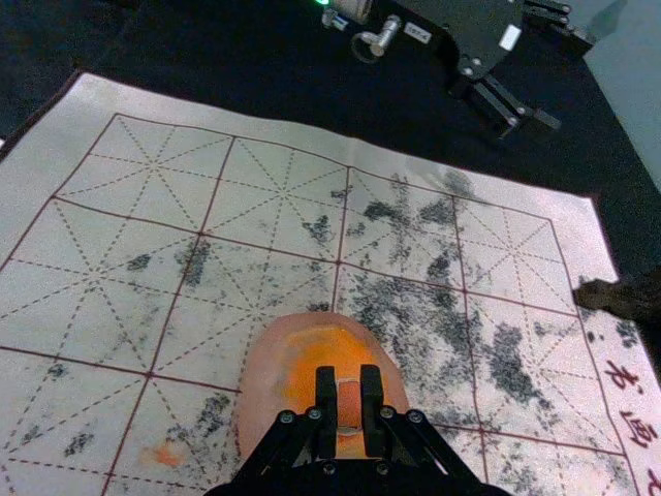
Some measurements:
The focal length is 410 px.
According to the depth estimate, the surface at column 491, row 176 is 39.1cm from the camera.
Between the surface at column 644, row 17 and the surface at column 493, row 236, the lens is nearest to the surface at column 493, row 236.
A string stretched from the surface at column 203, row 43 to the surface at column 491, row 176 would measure 31.4cm.
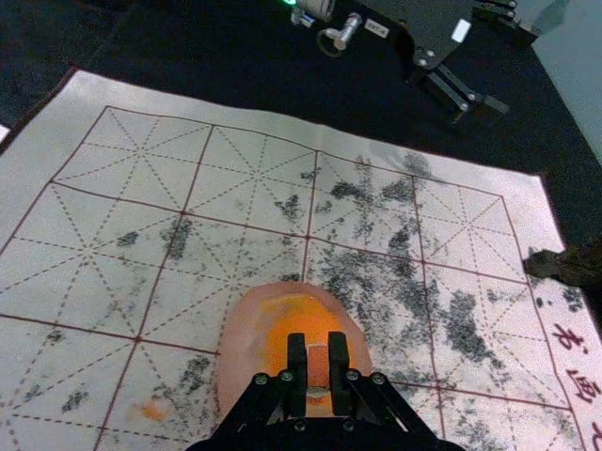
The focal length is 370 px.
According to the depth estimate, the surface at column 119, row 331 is 22.8cm from the camera.
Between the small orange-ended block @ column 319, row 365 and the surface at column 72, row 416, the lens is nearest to the small orange-ended block @ column 319, row 365.
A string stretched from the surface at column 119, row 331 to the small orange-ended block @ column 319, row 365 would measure 13.9cm.
